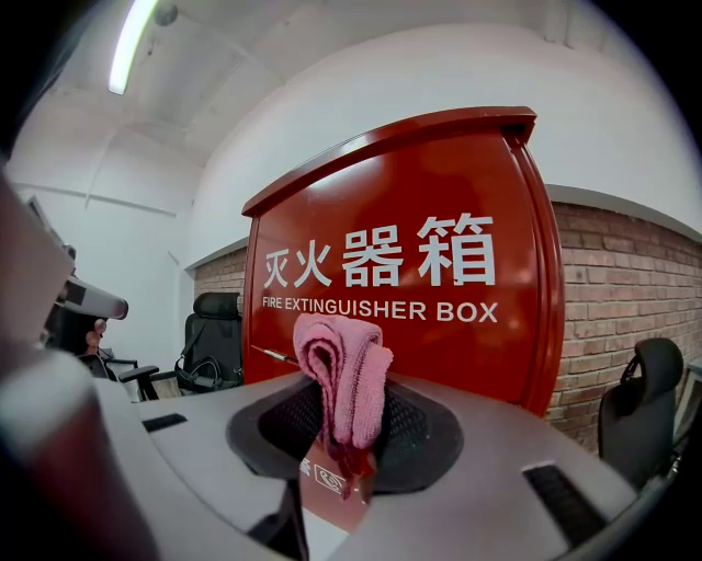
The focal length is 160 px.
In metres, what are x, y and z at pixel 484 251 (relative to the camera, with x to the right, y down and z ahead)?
(0.080, -0.022, 0.081)

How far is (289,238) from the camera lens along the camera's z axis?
0.557ft

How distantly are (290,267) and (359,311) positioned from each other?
0.090 metres

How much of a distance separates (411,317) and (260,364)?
196 millimetres

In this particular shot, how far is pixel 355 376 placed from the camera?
0.239 ft

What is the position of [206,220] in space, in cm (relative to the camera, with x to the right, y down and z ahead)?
(-119.0, -57.3, 109.2)

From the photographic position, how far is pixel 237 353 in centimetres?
77.8

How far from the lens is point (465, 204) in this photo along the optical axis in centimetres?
8.6

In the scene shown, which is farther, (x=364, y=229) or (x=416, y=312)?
(x=364, y=229)

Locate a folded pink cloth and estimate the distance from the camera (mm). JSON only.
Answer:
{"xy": [344, 384], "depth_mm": 73}

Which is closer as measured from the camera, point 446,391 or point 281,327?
point 446,391

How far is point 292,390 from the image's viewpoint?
73 millimetres

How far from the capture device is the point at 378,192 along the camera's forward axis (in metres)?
0.117

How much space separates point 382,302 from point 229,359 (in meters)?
1.012

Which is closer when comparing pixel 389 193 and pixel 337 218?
pixel 389 193

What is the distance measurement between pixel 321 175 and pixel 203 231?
1616 millimetres

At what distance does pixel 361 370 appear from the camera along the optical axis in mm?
74

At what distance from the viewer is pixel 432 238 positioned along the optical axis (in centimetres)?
9.7
